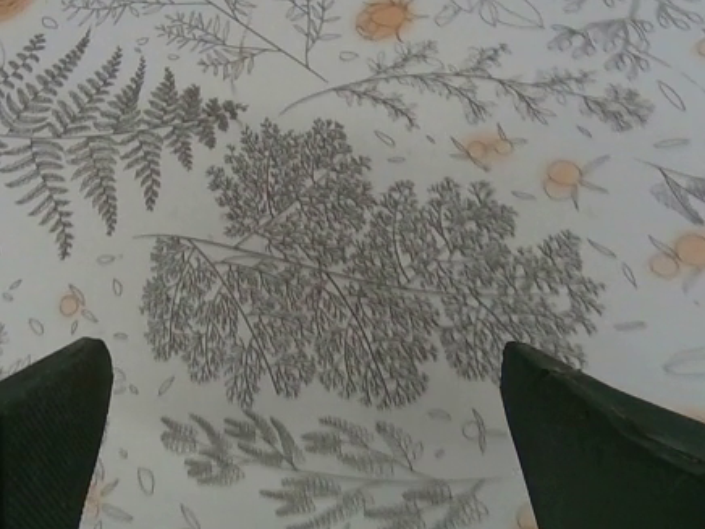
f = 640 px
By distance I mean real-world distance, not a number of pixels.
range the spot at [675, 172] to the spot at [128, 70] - 21.0cm
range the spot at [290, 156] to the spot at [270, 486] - 11.8cm
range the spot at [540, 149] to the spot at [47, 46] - 20.8cm
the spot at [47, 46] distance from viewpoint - 26.4cm
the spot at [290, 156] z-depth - 23.8cm
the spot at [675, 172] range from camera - 22.3cm
